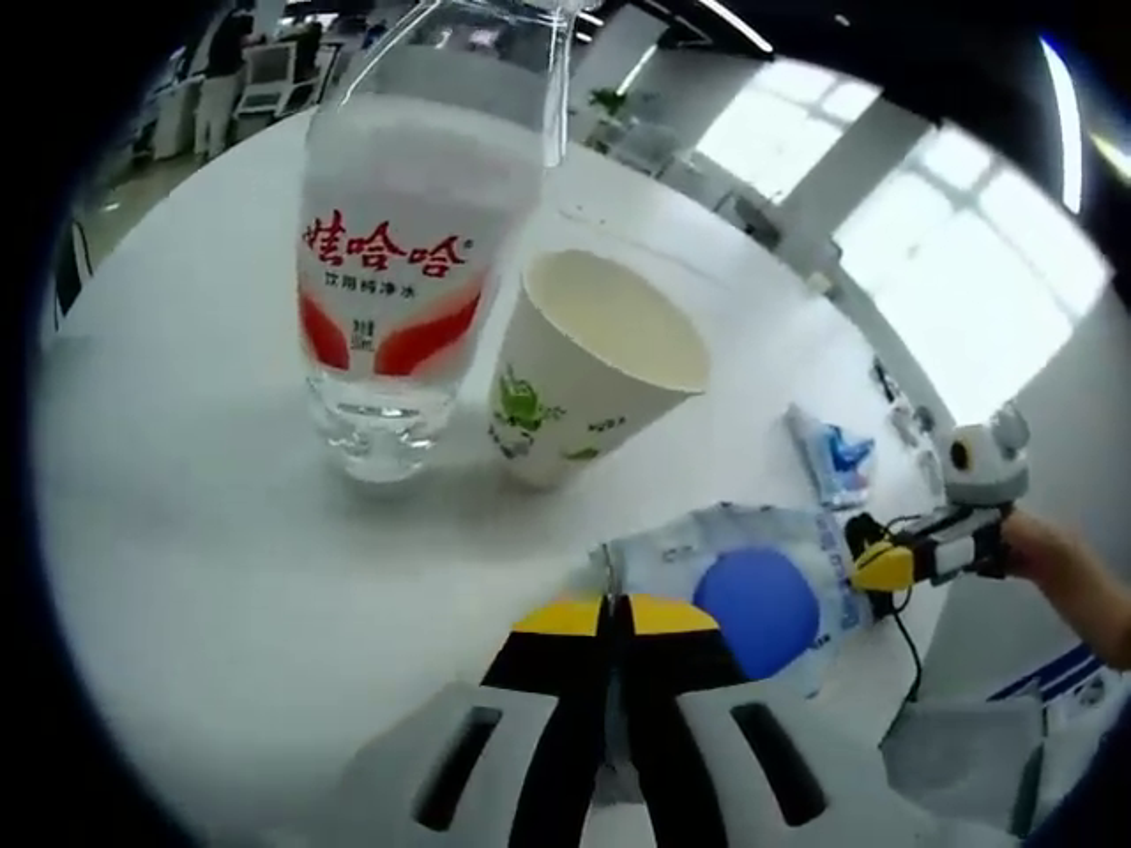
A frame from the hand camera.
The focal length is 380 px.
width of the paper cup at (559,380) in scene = 8.2cm
